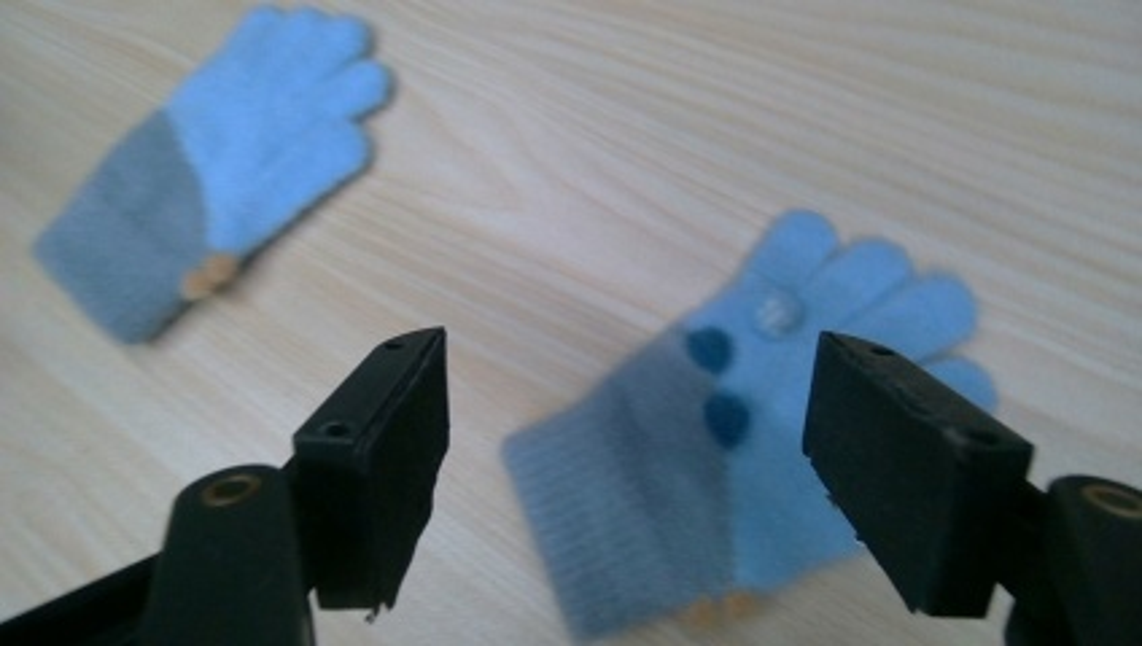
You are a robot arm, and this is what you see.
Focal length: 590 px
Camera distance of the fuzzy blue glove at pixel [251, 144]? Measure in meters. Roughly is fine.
0.20
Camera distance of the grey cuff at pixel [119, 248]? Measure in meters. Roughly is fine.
0.19
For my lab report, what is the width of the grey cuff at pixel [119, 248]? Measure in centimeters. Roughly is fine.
5
